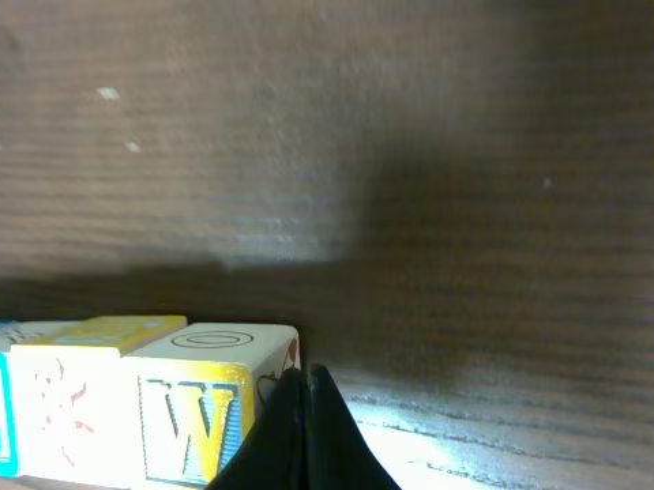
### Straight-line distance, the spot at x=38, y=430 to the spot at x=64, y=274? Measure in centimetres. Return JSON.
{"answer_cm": 5.2}

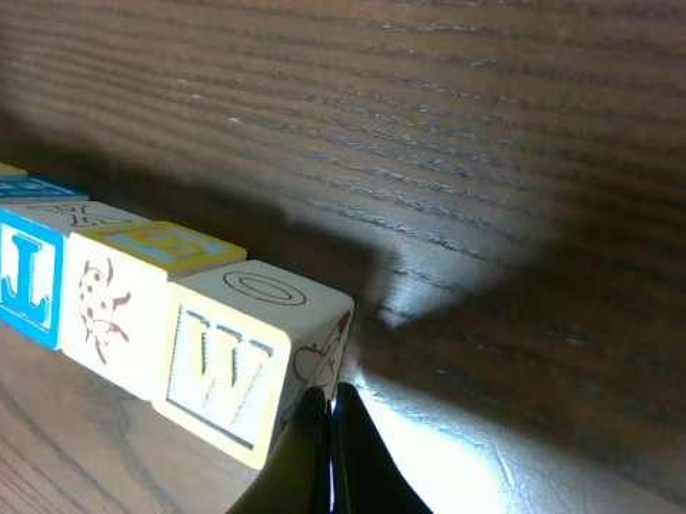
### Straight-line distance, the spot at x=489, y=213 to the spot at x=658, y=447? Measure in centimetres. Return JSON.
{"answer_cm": 5.3}

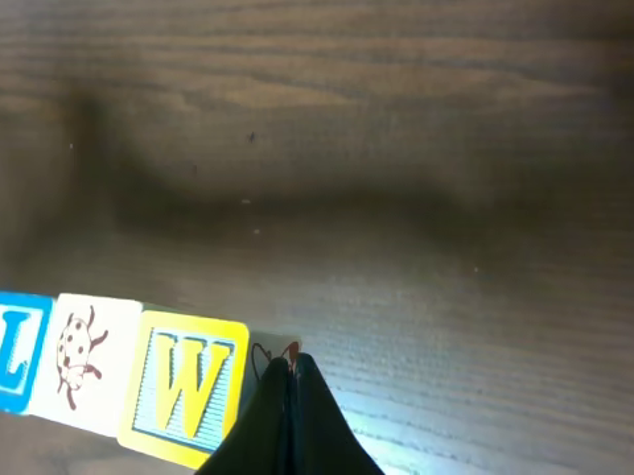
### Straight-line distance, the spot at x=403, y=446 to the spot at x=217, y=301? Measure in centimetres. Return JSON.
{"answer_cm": 11.2}

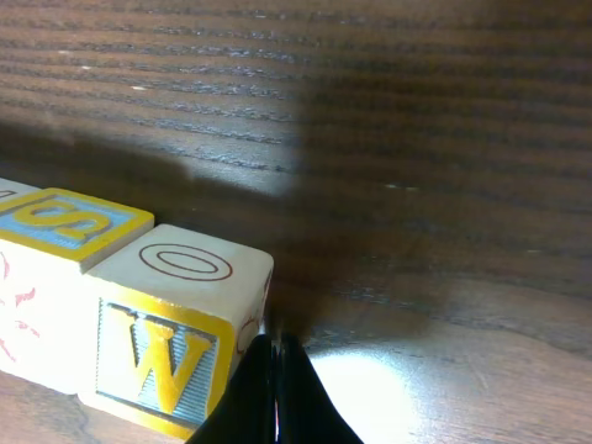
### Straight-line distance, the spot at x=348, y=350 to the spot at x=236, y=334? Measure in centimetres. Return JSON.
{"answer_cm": 3.8}

